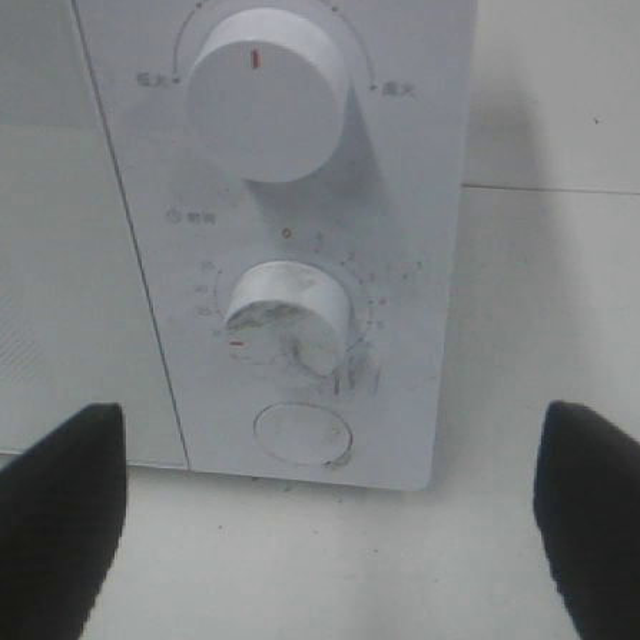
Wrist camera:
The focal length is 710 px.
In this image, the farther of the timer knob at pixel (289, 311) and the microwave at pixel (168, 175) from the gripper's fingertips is the microwave.
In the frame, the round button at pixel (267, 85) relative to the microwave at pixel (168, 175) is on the right.
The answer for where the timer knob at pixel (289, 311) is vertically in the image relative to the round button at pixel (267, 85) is down.
